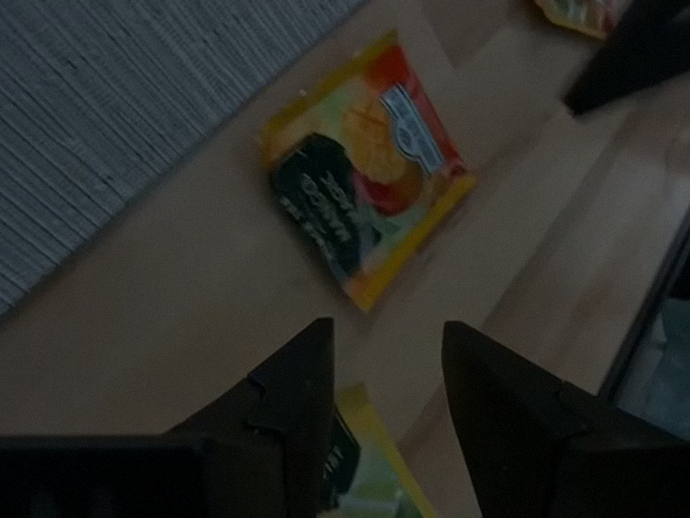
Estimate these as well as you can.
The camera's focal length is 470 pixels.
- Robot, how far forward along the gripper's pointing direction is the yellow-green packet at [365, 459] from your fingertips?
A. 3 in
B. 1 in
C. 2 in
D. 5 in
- B
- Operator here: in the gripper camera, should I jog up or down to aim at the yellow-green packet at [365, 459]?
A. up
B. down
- B
